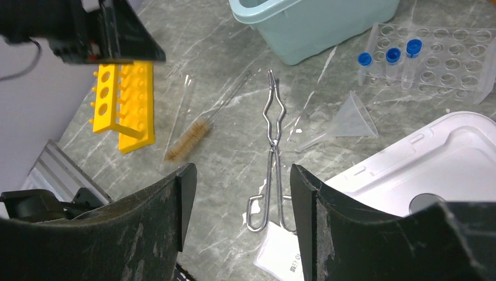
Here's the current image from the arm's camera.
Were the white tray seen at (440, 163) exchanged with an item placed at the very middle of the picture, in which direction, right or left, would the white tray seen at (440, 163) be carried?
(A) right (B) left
(B) left
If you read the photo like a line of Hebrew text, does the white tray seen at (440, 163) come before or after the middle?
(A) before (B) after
(A) before
